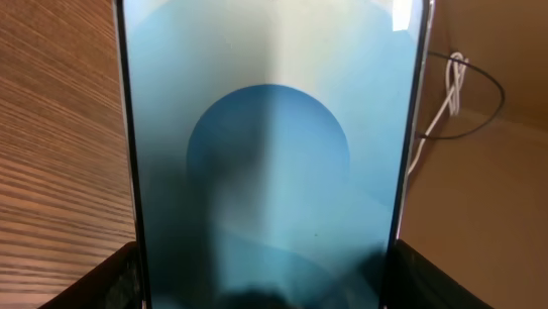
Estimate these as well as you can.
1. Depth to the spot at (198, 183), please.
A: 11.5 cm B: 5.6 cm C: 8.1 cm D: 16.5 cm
C
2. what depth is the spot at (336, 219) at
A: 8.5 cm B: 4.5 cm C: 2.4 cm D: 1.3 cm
A
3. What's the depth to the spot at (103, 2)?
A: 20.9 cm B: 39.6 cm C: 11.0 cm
A
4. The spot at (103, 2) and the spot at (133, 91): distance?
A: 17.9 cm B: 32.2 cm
A
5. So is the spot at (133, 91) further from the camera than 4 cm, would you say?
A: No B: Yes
B
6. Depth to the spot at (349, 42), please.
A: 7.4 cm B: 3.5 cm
A
